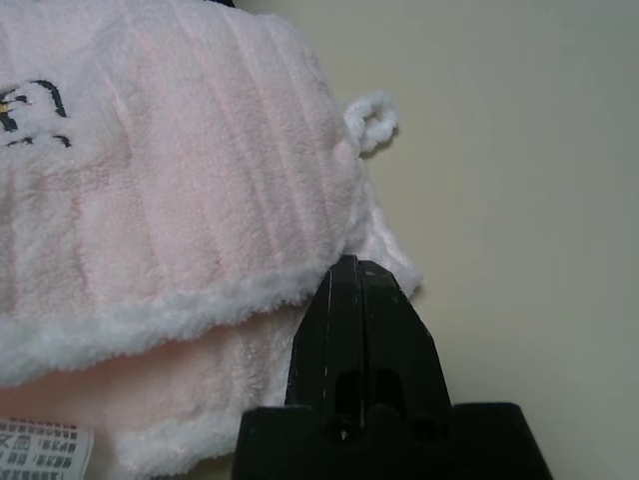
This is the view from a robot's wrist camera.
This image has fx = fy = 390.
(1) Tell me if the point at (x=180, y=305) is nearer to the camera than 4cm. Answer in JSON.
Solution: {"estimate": false}
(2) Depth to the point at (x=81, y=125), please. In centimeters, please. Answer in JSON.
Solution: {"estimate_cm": 9.8}
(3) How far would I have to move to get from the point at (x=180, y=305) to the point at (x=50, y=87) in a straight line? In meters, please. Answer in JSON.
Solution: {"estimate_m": 0.072}
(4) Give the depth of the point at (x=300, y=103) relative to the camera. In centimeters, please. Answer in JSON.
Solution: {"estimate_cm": 12.6}
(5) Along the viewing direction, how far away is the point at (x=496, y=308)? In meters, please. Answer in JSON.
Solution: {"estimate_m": 0.142}
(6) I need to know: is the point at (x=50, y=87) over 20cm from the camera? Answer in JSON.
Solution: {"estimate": false}
